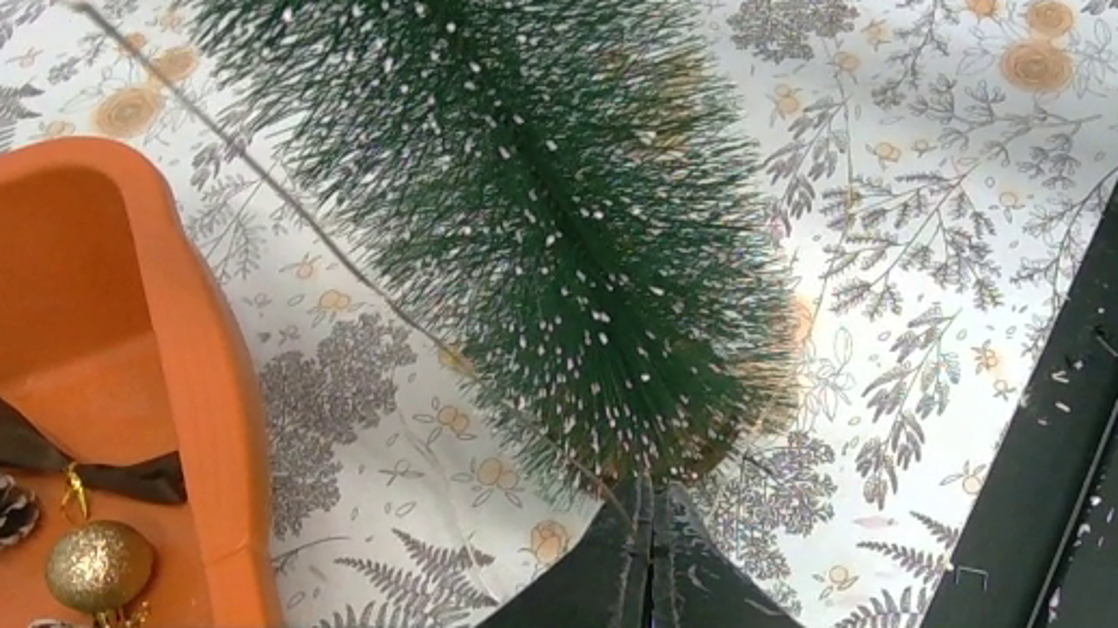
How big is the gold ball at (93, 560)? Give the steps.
True span ≈ 3.6 cm
Edges: (67, 534), (131, 598)
Span in the image = √((131 - 67)² + (598 - 534)²) = 91 px
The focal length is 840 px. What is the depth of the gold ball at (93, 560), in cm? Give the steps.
Depth = focal length × true span / span in the image = 840 × 3.6 / 91 = 33.2 cm
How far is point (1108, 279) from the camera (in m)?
0.431
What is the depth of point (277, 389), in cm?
41.1
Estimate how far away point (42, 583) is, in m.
0.366
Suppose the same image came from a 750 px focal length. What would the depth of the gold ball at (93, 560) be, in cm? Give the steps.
Depth = focal length × true span / span in the image = 750 × 3.6 / 91 = 29.7 cm
